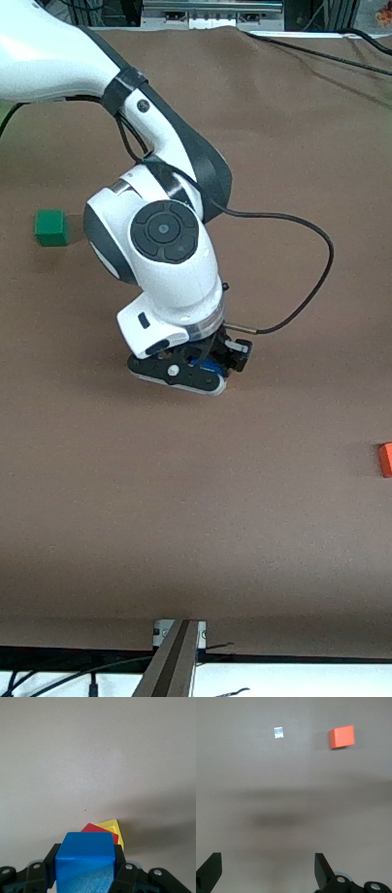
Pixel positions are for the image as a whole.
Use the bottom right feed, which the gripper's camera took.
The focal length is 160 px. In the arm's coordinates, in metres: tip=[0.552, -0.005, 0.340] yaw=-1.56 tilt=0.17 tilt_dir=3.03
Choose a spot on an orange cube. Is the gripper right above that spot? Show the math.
Orange cube: pixel (342, 737)
Where the gripper would land: (277, 788)
Offset right in the image ≈ 0.176 m
Offset up in the image ≈ 0.147 m
Image right, in the arm's axes = (cos(yaw), sin(yaw)) = (cos(-1.56), sin(-1.56)) = (0.011, -1.000)
Image up, in the arm's axes = (-sin(yaw), cos(yaw)) = (1.000, 0.011)
Move = offset right · image right + offset up · image up = 0.176 · (0.011, -1.000) + 0.147 · (1.000, 0.011) = (0.149, -0.174) m
Target = tip + move = (0.552, -0.005) + (0.149, -0.174) = (0.701, -0.179) m
Length of the move = √(0.149² + (-0.174)²) = 0.229 m
Lined up (within 0.02 m)? 0.229 ≥ 0.02, so no
